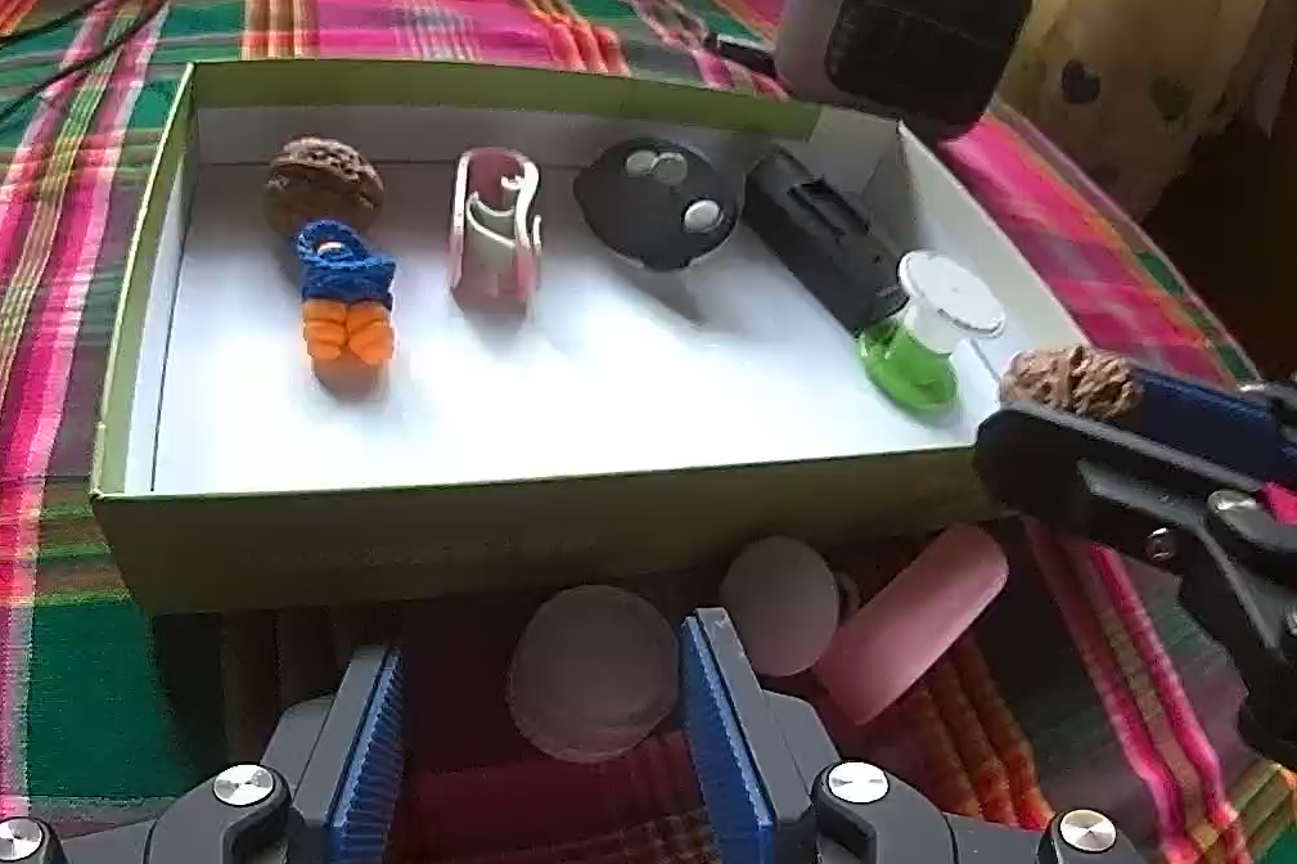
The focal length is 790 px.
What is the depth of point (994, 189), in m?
0.339
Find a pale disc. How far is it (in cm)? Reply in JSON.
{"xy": [591, 670], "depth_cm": 12.3}
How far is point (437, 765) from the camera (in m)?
0.124
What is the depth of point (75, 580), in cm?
12.8
